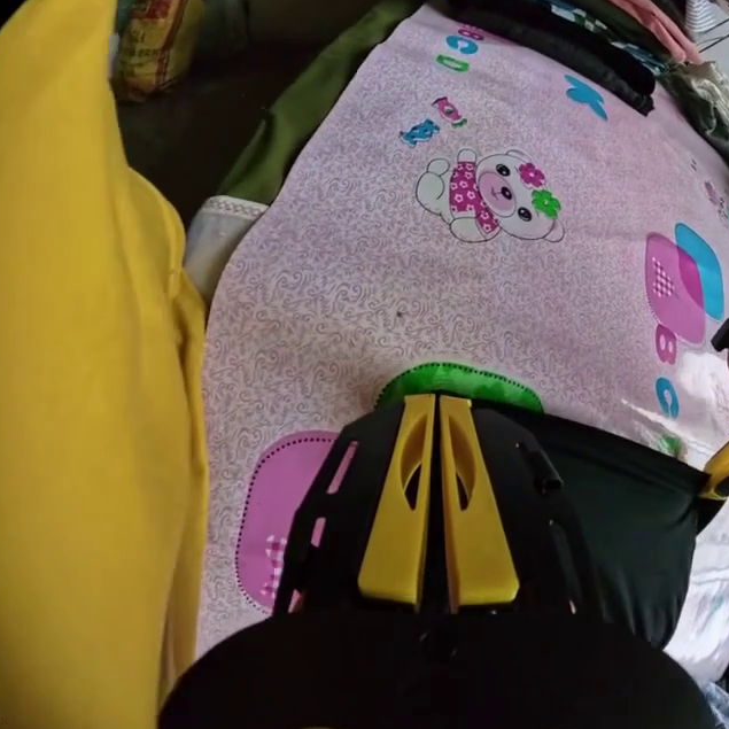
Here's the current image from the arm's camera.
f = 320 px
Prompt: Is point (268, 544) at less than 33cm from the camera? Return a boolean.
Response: true

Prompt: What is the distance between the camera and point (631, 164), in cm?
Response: About 25.1cm from the camera.

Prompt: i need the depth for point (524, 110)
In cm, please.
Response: About 24.5cm.

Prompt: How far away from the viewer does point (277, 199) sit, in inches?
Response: I'd say 7.9in.

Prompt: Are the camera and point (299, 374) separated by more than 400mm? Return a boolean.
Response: false

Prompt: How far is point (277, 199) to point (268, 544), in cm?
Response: Somewhere around 21.0cm.

